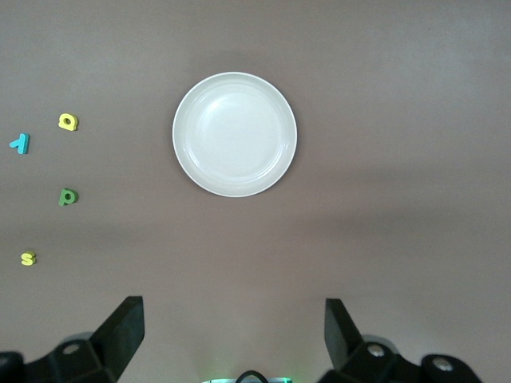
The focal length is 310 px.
- Is the beige plate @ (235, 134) on the left or right of the gripper as seen in the photo?
- left
- Work out whether, in its camera frame, the gripper shifts up or down to point straight at the beige plate.
- up
